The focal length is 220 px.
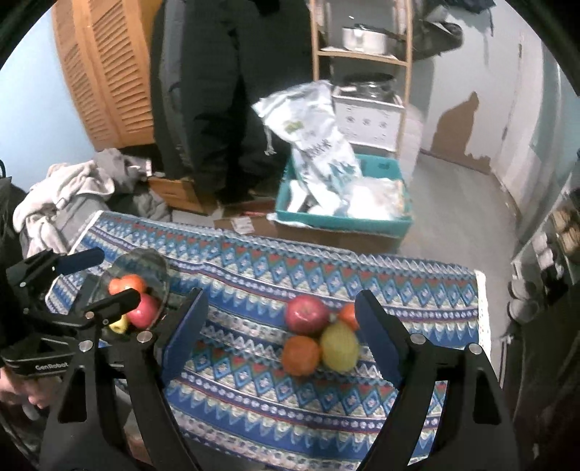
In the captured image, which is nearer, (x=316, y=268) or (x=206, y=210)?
(x=316, y=268)

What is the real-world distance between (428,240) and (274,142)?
2.662ft

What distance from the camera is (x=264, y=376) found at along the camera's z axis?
12.22 inches

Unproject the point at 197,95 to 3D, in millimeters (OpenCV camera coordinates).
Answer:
(-215, -358, 468)

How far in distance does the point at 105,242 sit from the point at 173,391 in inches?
19.67

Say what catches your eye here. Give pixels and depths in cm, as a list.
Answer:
- wooden shelf [363, 55]: 47.3 cm

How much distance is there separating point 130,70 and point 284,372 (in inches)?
39.90

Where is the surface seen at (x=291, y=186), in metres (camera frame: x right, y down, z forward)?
(0.032, -0.144, 0.653)

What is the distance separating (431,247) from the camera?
838mm

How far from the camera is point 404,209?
484 mm

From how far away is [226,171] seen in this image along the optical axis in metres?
0.68

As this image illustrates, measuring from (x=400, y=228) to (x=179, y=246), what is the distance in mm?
539

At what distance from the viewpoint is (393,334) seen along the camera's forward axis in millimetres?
76

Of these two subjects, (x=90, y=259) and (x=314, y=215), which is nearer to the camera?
(x=90, y=259)

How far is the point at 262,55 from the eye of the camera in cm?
44.4

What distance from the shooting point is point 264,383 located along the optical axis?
30.2 centimetres

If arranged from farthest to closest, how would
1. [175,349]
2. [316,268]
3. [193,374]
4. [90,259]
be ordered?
[316,268] > [193,374] > [90,259] > [175,349]

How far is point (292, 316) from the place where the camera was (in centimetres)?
32.7
